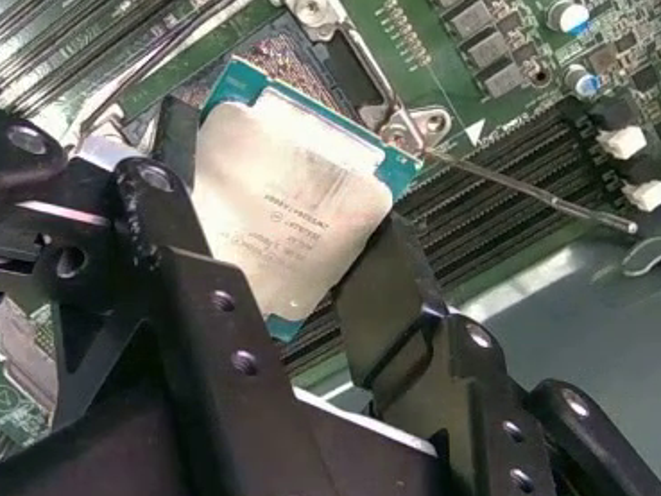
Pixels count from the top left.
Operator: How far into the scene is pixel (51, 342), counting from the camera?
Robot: 24.0cm.
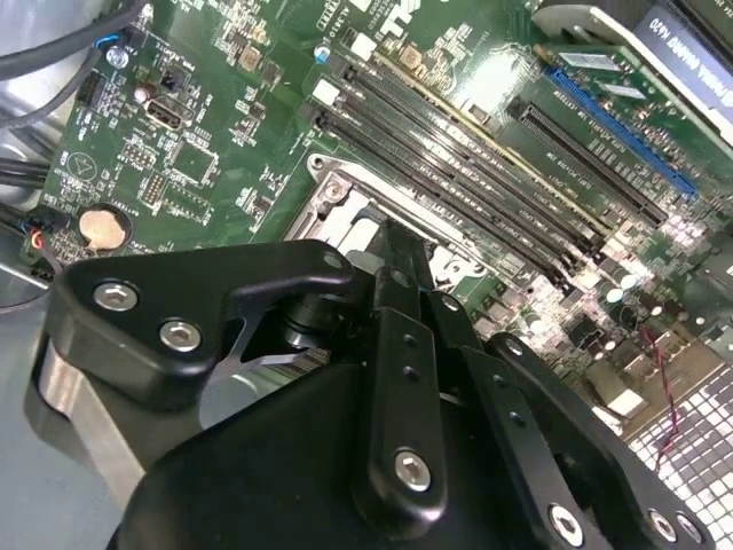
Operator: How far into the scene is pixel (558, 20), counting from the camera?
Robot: 14.3cm.
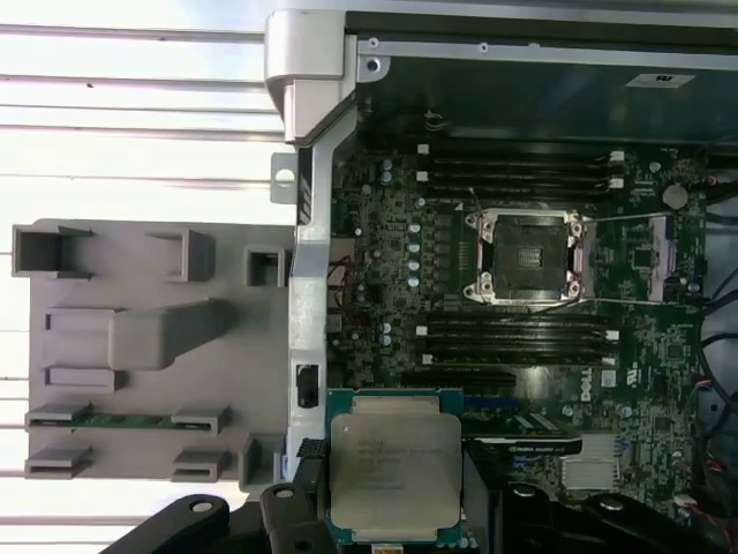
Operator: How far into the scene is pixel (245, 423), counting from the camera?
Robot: 36.8cm.
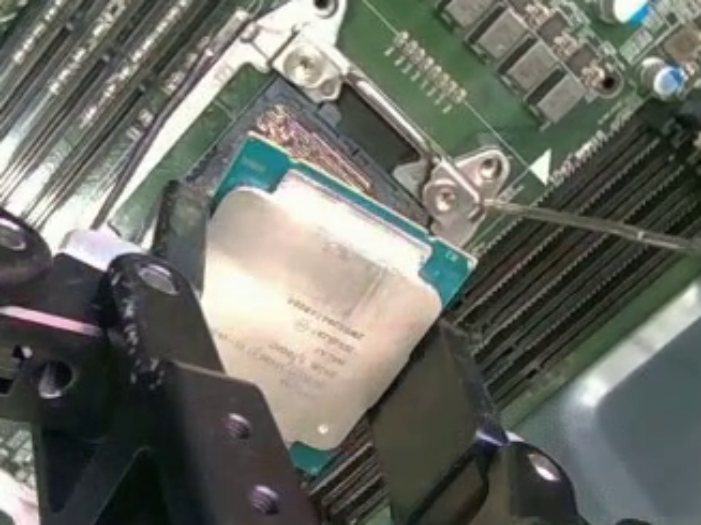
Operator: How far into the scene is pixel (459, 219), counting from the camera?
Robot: 21.8cm.
